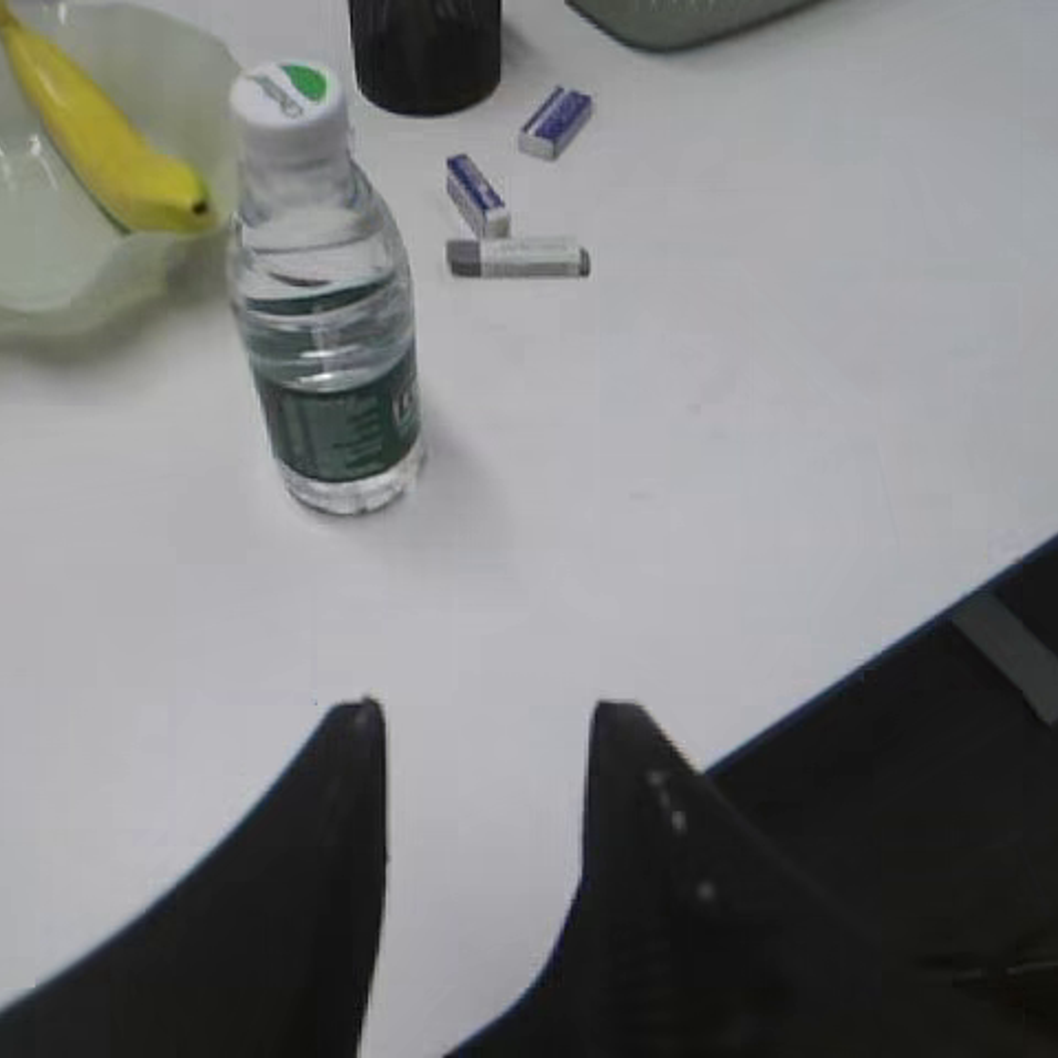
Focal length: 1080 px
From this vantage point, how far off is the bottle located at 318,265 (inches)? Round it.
Roughly 12in.
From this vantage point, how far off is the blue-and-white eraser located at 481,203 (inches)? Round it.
Roughly 19in.
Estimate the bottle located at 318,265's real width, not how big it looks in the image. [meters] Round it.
Roughly 0.05m.
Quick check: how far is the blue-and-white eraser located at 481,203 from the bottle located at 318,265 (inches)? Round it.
Roughly 8in.
